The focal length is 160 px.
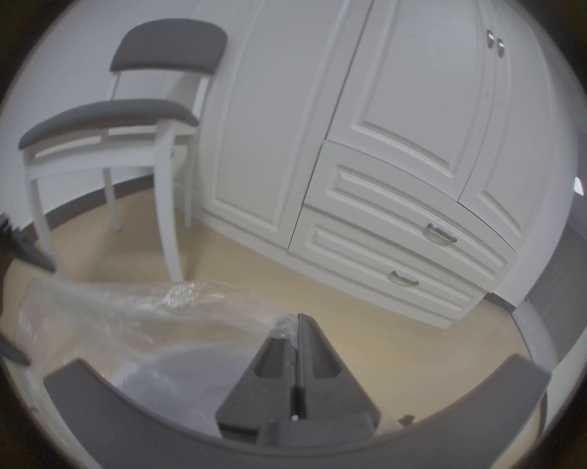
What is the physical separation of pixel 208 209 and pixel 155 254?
27.0cm

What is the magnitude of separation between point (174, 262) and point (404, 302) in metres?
0.708

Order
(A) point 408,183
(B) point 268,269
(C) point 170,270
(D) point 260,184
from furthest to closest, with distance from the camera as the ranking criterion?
(B) point 268,269 → (D) point 260,184 → (A) point 408,183 → (C) point 170,270

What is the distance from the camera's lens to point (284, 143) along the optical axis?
1.319 ft

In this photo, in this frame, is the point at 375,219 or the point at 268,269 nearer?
the point at 375,219

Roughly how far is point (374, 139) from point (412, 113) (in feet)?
0.404

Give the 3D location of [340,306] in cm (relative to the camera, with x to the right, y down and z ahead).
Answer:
(16.1, 24.1, 50.0)

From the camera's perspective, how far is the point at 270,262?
0.592 metres

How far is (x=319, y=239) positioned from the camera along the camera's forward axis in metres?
0.491

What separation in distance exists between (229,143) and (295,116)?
234 millimetres

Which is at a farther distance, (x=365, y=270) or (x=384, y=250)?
(x=365, y=270)

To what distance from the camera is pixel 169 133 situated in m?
0.163

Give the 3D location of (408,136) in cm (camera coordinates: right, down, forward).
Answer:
(28.0, -23.8, 29.3)

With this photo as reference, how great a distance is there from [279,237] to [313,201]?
0.177m

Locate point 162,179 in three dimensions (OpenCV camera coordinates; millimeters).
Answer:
(-199, -85, 191)

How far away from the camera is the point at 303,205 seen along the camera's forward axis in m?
0.461

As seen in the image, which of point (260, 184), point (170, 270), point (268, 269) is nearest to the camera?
point (170, 270)

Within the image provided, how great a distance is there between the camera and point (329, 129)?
14.08 inches

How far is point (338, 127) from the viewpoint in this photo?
34.1 centimetres

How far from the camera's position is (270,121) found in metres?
0.386

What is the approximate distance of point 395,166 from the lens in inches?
13.10

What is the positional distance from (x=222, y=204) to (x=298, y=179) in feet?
1.040

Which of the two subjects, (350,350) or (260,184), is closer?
(350,350)
